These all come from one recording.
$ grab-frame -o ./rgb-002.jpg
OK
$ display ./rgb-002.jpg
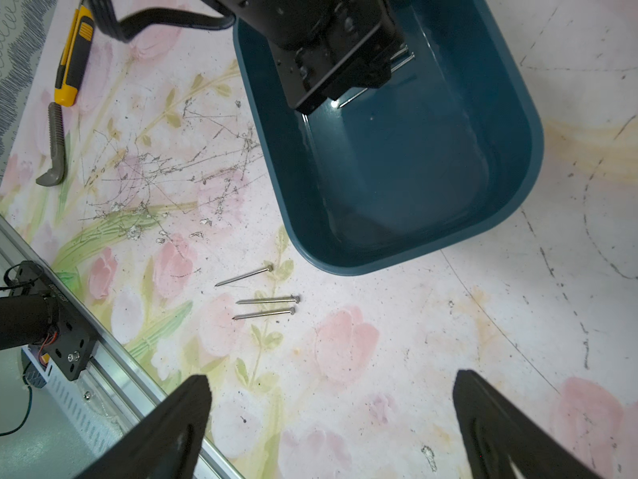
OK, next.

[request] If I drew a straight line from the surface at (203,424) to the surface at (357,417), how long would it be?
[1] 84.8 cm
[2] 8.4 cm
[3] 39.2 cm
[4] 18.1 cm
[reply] [4] 18.1 cm
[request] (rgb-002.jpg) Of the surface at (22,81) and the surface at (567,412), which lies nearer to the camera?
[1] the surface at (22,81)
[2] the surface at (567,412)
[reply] [2] the surface at (567,412)
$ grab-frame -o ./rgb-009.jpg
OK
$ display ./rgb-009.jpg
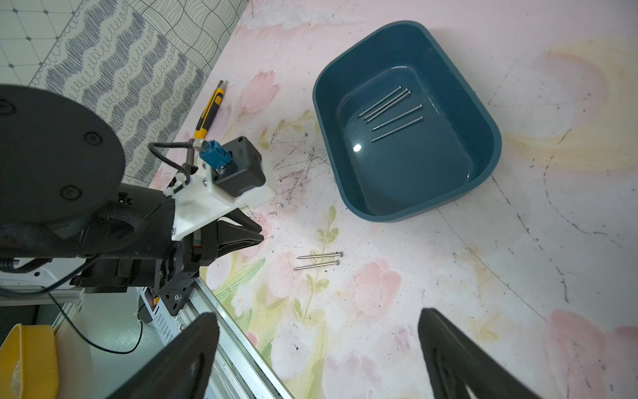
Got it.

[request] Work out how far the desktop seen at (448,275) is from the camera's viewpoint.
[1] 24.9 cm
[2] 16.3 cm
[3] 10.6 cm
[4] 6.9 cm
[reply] [1] 24.9 cm
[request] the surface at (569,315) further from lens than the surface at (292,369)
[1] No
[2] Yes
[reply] [1] No
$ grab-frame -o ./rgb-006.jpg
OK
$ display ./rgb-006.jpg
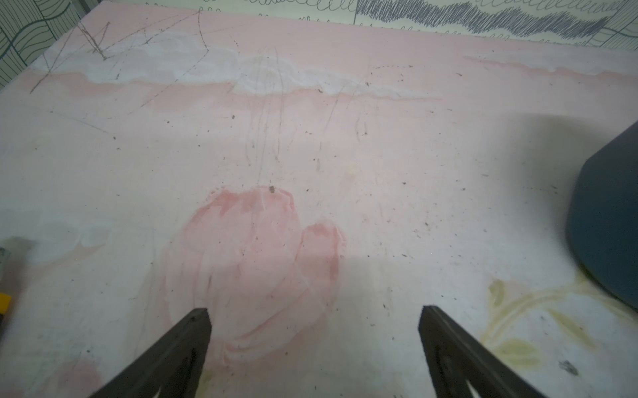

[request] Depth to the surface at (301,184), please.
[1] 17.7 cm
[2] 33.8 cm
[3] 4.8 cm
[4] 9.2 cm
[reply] [1] 17.7 cm
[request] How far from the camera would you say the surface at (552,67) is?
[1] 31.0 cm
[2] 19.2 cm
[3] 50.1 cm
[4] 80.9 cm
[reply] [1] 31.0 cm
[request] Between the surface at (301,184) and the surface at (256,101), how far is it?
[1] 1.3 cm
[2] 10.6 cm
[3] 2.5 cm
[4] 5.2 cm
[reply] [2] 10.6 cm
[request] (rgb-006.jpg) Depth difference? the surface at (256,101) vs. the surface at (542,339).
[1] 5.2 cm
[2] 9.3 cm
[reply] [2] 9.3 cm
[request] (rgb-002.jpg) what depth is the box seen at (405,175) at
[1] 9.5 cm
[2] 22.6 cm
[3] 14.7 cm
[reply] [2] 22.6 cm
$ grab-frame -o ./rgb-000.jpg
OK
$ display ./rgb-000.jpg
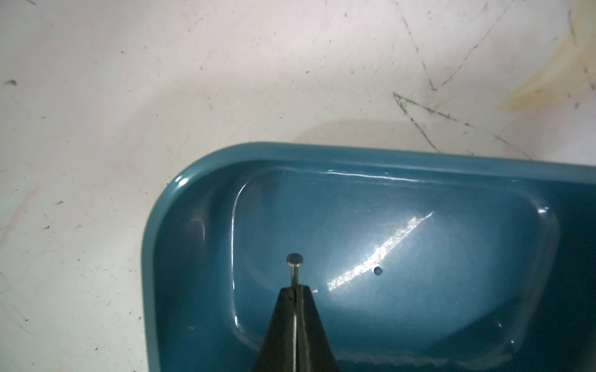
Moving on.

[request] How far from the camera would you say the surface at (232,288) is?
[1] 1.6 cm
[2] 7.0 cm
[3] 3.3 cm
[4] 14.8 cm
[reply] [4] 14.8 cm
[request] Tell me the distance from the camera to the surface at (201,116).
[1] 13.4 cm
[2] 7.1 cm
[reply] [1] 13.4 cm
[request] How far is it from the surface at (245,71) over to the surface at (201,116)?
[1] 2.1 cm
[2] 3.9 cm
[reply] [2] 3.9 cm
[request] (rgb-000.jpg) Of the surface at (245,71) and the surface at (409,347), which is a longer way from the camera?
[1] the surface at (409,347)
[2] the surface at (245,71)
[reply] [1] the surface at (409,347)
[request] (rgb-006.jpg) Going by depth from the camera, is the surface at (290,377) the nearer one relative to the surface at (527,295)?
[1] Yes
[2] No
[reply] [1] Yes
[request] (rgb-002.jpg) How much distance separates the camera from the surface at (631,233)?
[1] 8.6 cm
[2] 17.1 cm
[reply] [2] 17.1 cm
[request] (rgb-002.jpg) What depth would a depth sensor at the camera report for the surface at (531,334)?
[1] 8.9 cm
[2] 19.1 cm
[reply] [2] 19.1 cm
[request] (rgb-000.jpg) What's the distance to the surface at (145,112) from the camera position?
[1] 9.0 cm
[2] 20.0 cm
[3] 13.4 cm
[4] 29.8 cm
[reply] [3] 13.4 cm
